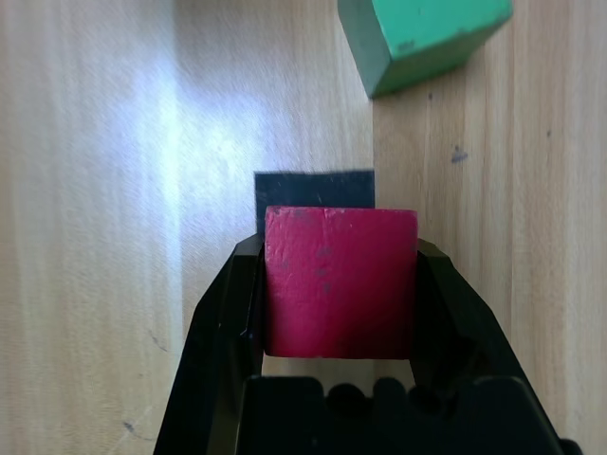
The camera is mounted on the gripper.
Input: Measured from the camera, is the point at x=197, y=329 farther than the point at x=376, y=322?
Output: Nope.
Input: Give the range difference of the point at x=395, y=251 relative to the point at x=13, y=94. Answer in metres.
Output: Approximately -0.053 m.
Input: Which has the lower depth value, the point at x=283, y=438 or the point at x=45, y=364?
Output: The point at x=283, y=438.
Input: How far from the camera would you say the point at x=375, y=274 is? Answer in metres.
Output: Approximately 0.104 m.
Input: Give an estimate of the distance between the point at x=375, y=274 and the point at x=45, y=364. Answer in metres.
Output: Approximately 0.147 m.
